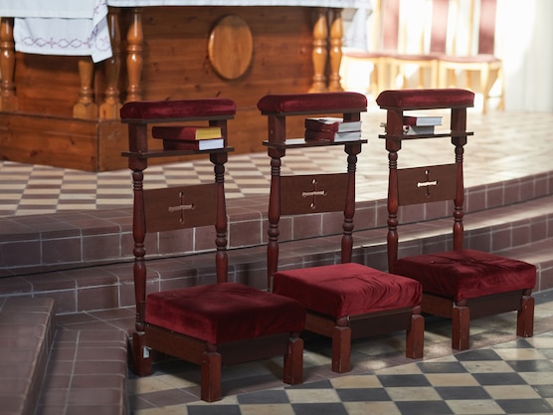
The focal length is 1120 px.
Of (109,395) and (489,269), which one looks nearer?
(109,395)

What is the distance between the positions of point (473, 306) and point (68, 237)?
76.6 inches

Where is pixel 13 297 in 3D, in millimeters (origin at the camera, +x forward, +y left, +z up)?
(4937, 1160, -395)

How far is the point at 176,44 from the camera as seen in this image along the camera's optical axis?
25.6 feet

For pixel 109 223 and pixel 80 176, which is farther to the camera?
pixel 80 176

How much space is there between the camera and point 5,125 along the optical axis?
25.4ft

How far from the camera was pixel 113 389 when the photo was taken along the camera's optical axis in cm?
420

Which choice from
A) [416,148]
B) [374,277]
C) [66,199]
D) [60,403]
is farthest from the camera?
[416,148]

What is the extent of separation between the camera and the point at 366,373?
4.93 meters

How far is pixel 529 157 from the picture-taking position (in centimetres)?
830

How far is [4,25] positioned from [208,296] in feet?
12.2

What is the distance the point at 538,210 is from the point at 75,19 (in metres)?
3.21

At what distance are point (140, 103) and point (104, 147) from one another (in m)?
2.68

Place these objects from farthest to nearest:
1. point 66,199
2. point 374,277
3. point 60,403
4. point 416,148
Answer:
point 416,148, point 66,199, point 374,277, point 60,403

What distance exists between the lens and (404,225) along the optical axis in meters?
6.59

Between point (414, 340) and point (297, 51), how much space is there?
13.5 feet

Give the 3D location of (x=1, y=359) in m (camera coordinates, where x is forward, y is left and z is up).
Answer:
(4.03, 0.99, -0.55)

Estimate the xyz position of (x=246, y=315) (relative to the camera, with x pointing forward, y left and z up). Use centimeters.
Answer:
(443, 12, -43)

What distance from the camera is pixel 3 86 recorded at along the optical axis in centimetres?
777

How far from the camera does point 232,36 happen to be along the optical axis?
813 cm

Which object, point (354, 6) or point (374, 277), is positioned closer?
point (374, 277)

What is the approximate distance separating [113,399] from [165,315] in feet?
1.88

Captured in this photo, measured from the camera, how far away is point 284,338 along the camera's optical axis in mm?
4609
